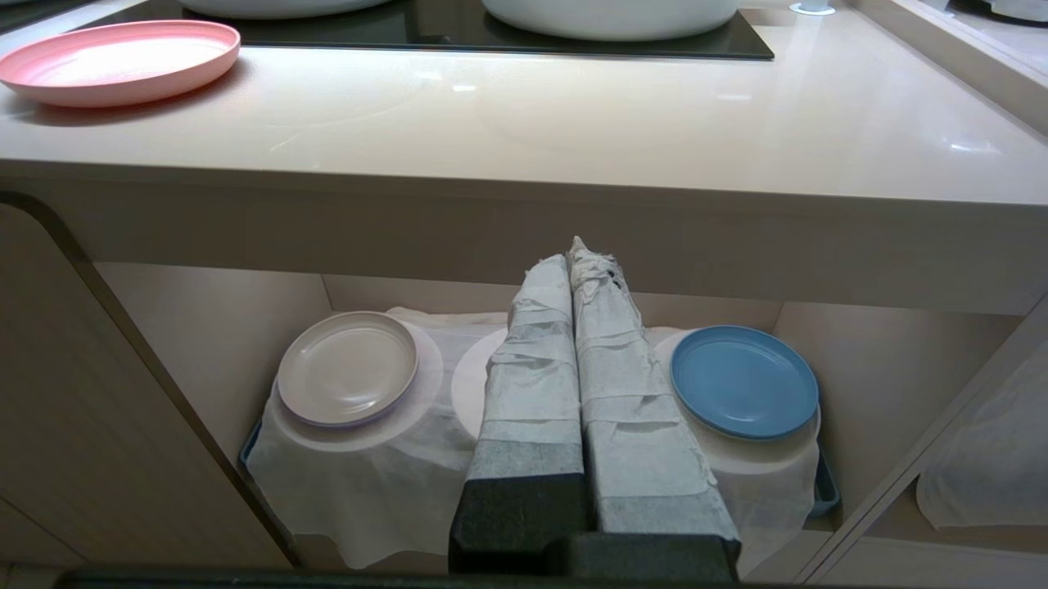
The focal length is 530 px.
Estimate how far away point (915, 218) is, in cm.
34.6
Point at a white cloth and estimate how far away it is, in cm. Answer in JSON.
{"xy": [359, 483], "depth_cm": 67.5}
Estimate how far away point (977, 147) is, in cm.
39.1
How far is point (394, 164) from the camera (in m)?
0.365
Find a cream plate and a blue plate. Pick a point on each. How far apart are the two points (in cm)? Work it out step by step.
Cream plate: at (348, 381), depth ≈ 73.8 cm
Blue plate: at (744, 381), depth ≈ 73.8 cm
Offset in the image plane ≈ 55.3 cm
Depth offset = 73.8 - 73.8 = 0.0 cm
Total distance = sqrt(offset in the image plane^2 + depth offset^2) = sqrt(55.3^2 + 0.0^2) = 55.3 cm
